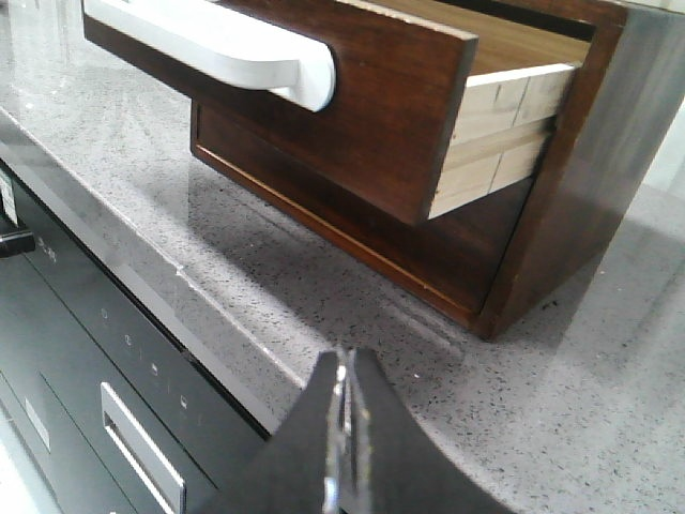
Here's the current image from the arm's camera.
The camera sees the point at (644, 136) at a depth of 41 cm.
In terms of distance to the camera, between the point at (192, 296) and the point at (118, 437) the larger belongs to the point at (118, 437).
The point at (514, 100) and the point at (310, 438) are 20 cm apart.
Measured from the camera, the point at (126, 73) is 71 cm away.
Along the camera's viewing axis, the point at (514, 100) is 24 cm out.
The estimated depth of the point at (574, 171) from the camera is 30 cm.
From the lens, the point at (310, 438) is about 8 cm away.
